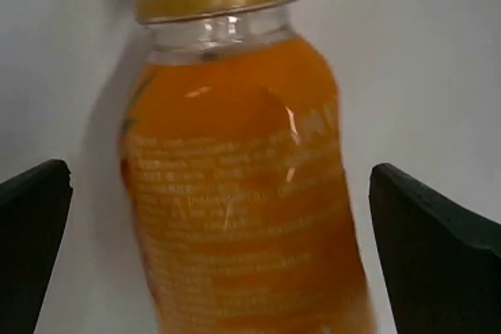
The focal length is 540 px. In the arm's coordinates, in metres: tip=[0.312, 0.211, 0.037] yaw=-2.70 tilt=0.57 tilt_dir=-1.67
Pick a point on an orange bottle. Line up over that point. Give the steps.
Orange bottle: pixel (246, 243)
Going straight down, the gripper lands at: (216, 173)
Error right in the picture ≈ -0.005 m, after correcting for the viewing angle (in raw pixels, the point is right of the landing spot)
Error up in the picture ≈ 0.004 m
Picture right, in the arm's axes = (cos(yaw), sin(yaw)) = (cos(-2.70), sin(-2.70)) = (-0.904, -0.427)
Picture up, in the arm's axes = (-sin(yaw), cos(yaw)) = (0.427, -0.904)
Move = error right × picture right + error up × picture up = -0.005 × (-0.904, -0.427) + 0.004 × (0.427, -0.904) = (0.006, -0.001) m
Goal = tip + move = (0.312, 0.211) + (0.006, -0.001) = (0.318, 0.210) m
Length of the move = √(0.006² + (-0.001)²) = 0.006 m
Lined up to begin with (within 0.02 m)? 0.006 < 0.02, so yes
